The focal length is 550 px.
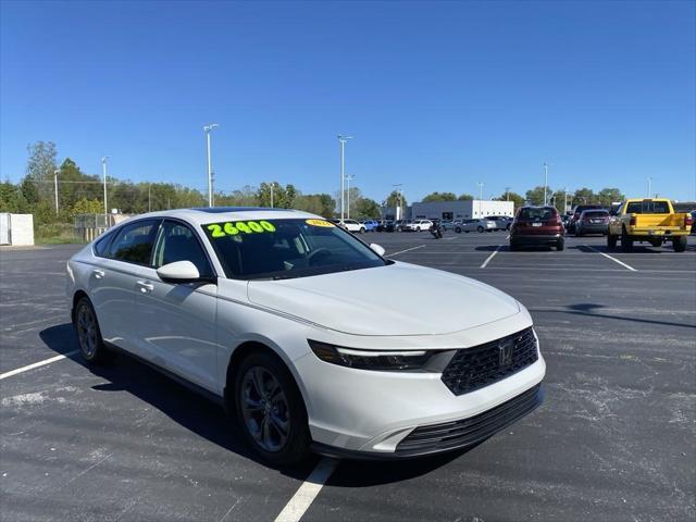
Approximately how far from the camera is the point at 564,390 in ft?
15.7

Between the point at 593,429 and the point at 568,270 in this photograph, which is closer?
the point at 593,429

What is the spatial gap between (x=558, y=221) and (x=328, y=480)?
19.3m

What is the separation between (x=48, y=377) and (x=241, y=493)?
326 centimetres

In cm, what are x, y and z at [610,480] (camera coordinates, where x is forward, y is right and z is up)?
(328, 156, -130)

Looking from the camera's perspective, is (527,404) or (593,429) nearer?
(527,404)

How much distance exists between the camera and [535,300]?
9430 mm

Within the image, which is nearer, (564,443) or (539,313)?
(564,443)

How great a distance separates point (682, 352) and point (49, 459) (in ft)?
19.6

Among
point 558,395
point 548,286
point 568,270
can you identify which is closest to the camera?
point 558,395

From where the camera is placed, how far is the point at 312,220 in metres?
5.01

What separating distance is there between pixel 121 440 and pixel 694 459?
383 centimetres

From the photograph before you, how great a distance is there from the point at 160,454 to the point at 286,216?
2.13m

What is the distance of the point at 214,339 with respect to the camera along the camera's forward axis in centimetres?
374

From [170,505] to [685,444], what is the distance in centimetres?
333

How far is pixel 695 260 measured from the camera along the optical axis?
54.4ft

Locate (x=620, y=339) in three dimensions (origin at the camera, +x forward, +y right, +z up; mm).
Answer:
(6520, 3203, -927)

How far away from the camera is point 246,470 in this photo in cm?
346

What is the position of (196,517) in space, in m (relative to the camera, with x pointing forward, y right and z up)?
(2.96, -0.81, -1.37)

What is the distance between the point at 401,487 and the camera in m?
3.20

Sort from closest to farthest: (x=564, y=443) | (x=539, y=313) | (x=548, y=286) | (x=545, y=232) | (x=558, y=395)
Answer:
(x=564, y=443) → (x=558, y=395) → (x=539, y=313) → (x=548, y=286) → (x=545, y=232)

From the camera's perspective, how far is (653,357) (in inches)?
227

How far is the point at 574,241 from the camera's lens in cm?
2814
